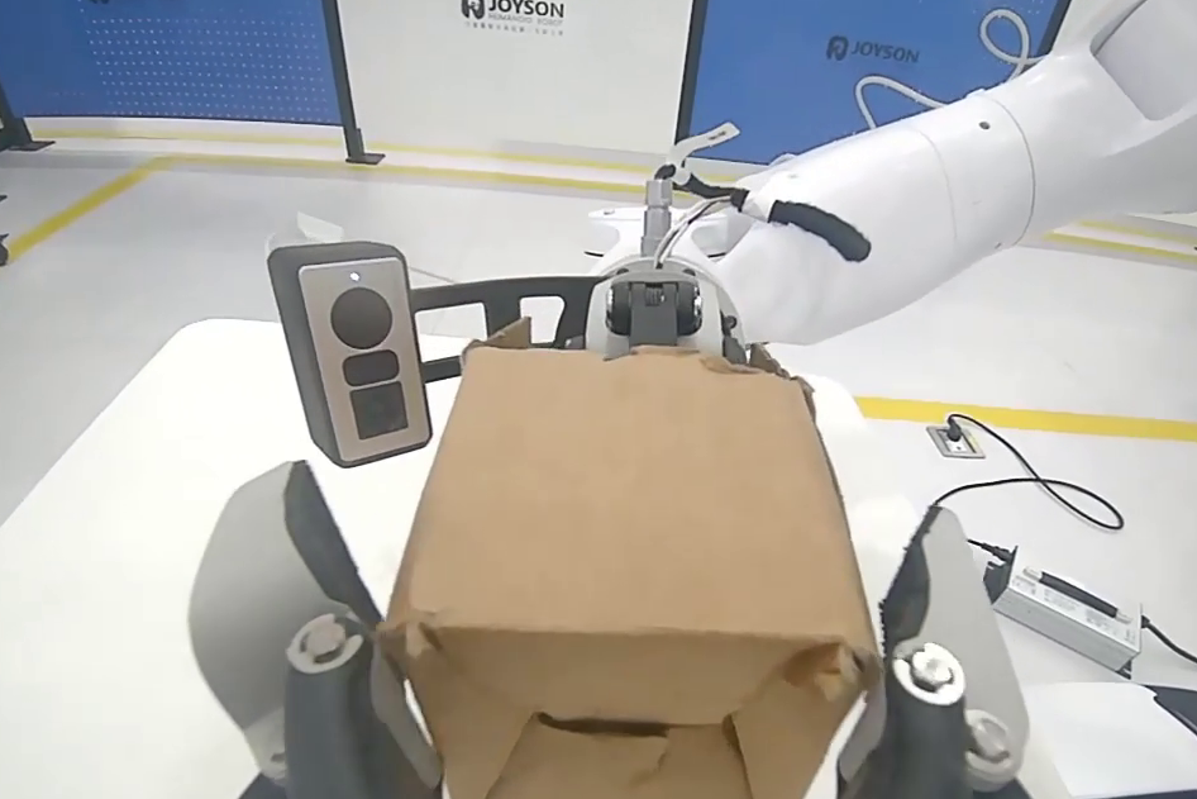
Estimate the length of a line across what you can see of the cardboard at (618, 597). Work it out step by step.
Actual size ≈ 7.3 cm
Opposite edges: (401, 567), (873, 633)
Size in pixels = √((873 - 401)² + (633 - 567)²) = 477 px
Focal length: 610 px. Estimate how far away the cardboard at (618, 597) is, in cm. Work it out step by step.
Distance = focal length × actual size / size in pixels = 610 × 7.3 / 477 = 9.3 cm
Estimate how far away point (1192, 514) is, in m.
1.448
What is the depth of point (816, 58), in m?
2.406
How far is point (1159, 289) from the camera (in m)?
2.506
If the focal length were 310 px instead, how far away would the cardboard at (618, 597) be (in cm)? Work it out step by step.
Distance = focal length × actual size / size in pixels = 310 × 7.3 / 477 = 4.7 cm
